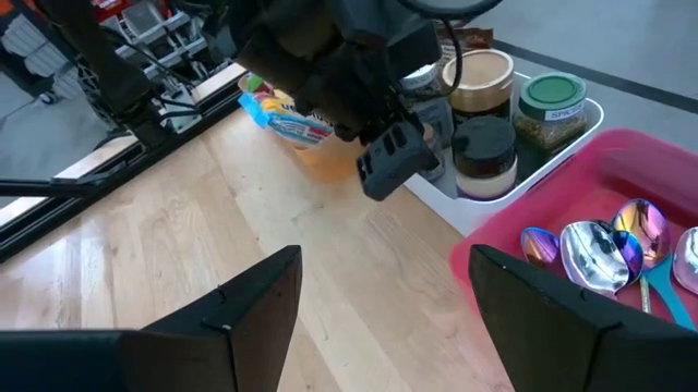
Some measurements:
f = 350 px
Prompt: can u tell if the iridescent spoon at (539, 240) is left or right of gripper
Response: right

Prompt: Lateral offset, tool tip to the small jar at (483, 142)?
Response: right by 8.4 cm

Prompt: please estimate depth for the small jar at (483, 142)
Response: 25.1 cm

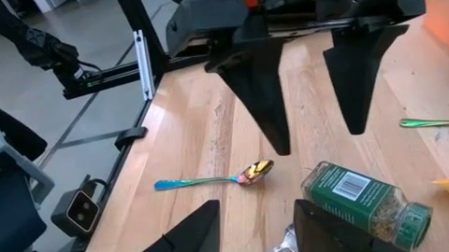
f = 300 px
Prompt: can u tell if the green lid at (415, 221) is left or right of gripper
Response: right

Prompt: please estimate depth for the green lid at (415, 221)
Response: 23.9 cm

